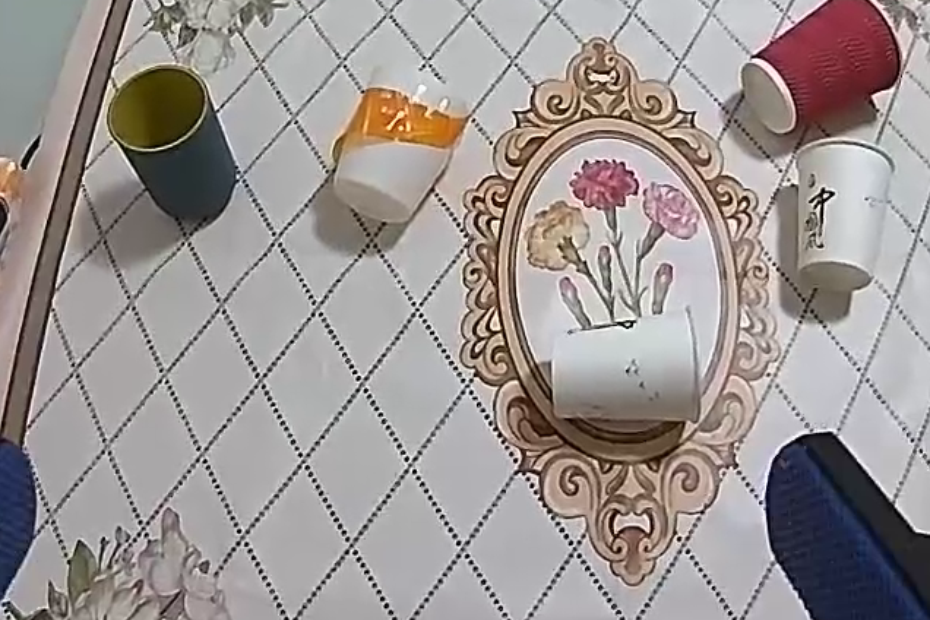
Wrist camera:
In a horizontally flipped copy of this photo, which side would the white printed cup at (841, 211) be on compared with the dark blue cup at (173, 144), left or right? Answer: left
Looking through the back of a transparency of this image, is the dark blue cup at (173, 144) on the left or right of the orange-and-white cup at (394, 152)? Answer: right
Of left or right, which half of the picture lacks the white printed cup at (841, 211)? Answer: left
Should someone behind the camera, looking the same way, grab the red paper cup at (823, 62) with their left or right hand if they want to reach across their body? Answer: left
Which should a helper touch first if told to work through the objects from right to left in this photo, the orange-and-white cup at (394, 152) or the red paper cup at (823, 62)? Answer: the red paper cup
